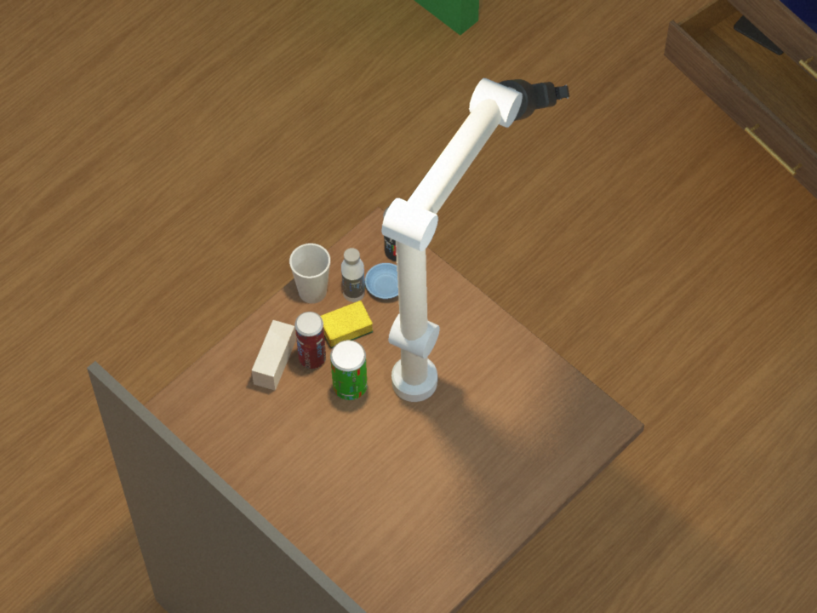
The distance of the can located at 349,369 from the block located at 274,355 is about 0.6 feet.
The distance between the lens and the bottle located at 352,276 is 12.6 feet.
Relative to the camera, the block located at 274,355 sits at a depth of 12.5 feet.
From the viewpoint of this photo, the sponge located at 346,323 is 12.7 feet away.
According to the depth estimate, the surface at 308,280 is 12.6 feet from the camera.
